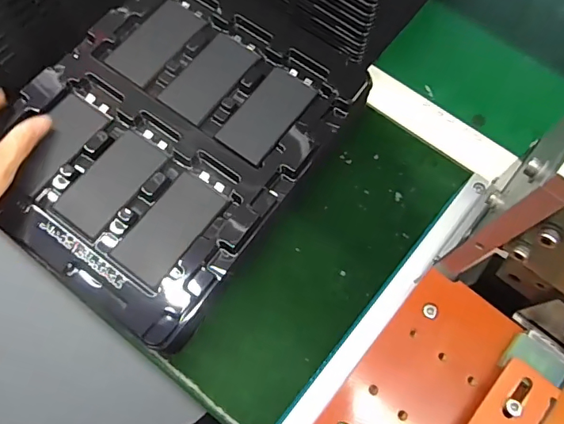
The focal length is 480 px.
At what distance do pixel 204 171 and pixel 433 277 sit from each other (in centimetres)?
18.6

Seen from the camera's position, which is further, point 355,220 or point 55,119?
point 355,220

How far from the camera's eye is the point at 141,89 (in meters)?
0.396

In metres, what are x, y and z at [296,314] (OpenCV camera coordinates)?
(0.012, 0.083, 0.394)

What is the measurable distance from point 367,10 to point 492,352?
28.4 cm

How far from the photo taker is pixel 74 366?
843mm

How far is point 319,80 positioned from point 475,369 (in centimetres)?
24.7

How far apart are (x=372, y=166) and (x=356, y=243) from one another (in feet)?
0.246

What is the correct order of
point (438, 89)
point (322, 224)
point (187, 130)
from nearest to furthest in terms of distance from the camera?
point (187, 130)
point (322, 224)
point (438, 89)

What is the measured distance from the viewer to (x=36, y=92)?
386 mm

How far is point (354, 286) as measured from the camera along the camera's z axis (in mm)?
404

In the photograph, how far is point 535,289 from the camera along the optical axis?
26.4 centimetres

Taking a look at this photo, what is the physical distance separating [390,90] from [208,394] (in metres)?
0.317

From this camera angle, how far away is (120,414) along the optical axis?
0.850 meters

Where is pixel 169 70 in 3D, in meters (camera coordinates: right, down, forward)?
(-0.093, -0.117, 0.399)

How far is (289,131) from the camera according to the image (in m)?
0.381

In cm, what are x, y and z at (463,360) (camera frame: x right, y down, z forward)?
(10.5, 8.5, 28.0)

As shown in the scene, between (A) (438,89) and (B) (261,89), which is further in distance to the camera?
(A) (438,89)

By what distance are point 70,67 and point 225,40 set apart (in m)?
0.129

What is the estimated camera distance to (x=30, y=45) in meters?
0.426

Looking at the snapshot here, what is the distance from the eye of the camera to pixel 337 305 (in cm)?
39.9

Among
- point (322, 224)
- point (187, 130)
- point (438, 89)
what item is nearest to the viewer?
point (187, 130)
